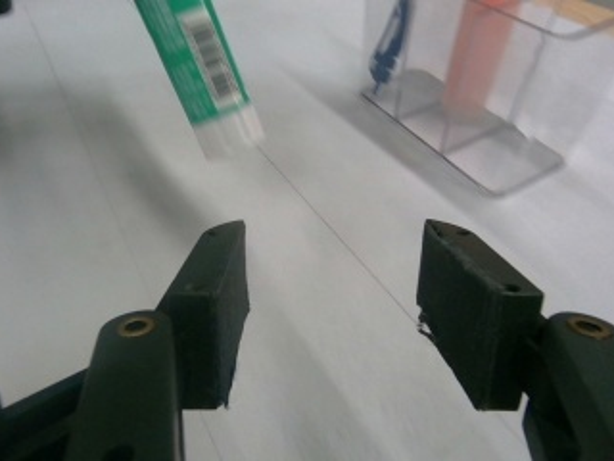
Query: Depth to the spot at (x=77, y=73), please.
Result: Looks like 0.327m.
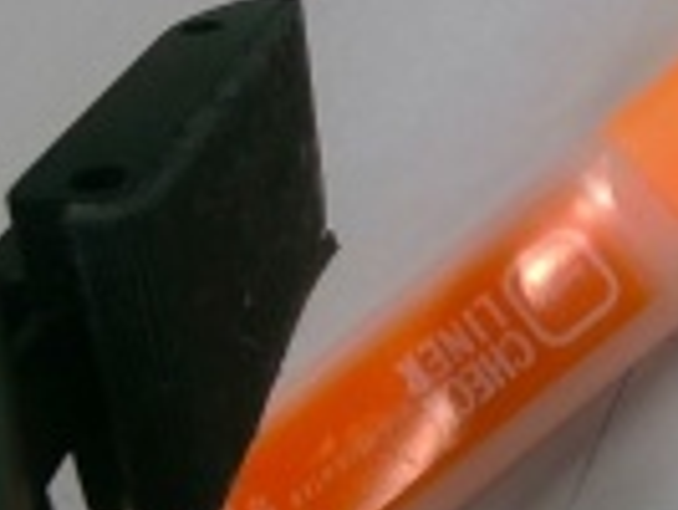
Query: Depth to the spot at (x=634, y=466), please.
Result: Looks like 0.143m.
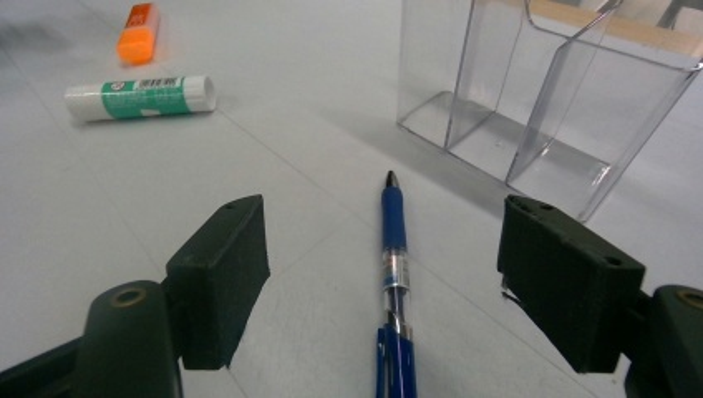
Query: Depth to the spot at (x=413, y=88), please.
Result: Looks like 0.228m.
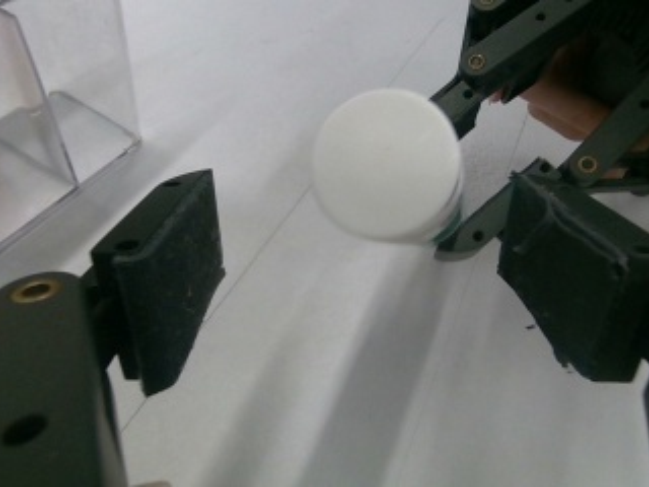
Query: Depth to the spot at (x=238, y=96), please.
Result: Looks like 0.257m.
